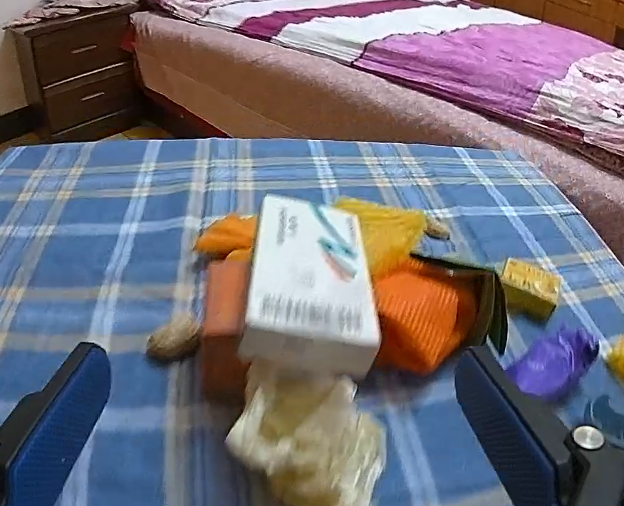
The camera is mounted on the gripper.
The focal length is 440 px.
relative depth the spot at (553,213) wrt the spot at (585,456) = 29 centimetres
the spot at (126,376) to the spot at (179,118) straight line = 139 centimetres
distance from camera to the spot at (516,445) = 8 centimetres
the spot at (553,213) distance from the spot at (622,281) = 10 centimetres
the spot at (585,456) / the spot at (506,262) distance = 22 centimetres
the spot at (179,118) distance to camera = 143 centimetres
